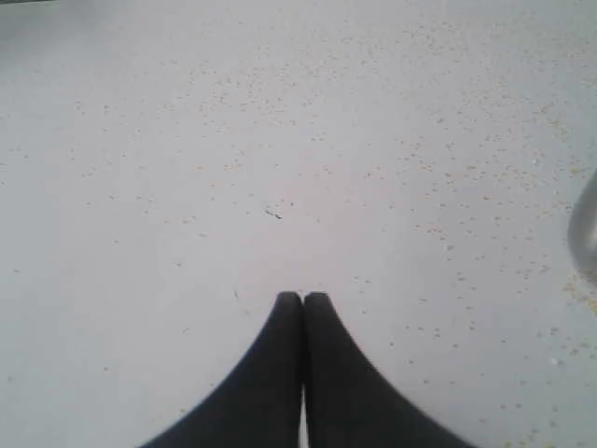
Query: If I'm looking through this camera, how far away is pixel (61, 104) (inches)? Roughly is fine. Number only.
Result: 18
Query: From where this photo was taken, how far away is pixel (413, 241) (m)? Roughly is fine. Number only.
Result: 0.31
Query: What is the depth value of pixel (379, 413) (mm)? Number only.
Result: 67
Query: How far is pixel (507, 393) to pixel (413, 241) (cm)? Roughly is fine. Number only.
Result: 11
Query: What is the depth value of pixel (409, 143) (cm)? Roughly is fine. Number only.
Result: 38
